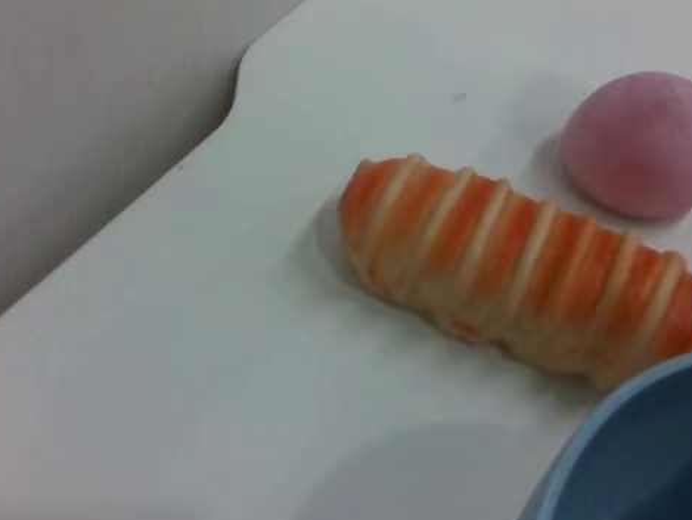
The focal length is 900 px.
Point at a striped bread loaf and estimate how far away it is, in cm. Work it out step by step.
Location: (531, 268)
Opposite edges: (499, 346), (555, 206)
Apparent span = √((555 − 499)² + (346 − 206)²) = 151 px
True span ≈ 5.6 cm
Distance = focal length × true span / apparent span = 900 × 5.6 / 151 = 33.4 cm
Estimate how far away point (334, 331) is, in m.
0.35
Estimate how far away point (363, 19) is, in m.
0.46
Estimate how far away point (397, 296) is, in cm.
34.3
